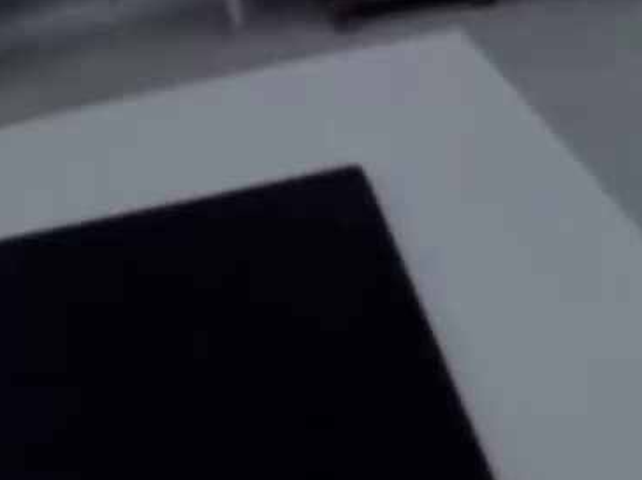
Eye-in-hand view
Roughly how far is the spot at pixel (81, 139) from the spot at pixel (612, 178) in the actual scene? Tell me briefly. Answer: My estimate is 150.5 cm.
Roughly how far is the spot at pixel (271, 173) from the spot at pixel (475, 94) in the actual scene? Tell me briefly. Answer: My estimate is 22.0 cm.
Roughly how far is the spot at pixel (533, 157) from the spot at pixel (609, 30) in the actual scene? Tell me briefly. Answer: My estimate is 220.3 cm.
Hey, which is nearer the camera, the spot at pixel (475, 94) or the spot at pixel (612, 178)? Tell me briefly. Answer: The spot at pixel (475, 94) is closer.
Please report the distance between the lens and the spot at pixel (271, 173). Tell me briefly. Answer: Roughly 84.1 cm from the viewpoint.
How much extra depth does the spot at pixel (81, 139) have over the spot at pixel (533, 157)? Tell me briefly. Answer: Approximately 15.0 cm.
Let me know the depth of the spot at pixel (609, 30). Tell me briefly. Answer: Roughly 281.1 cm.
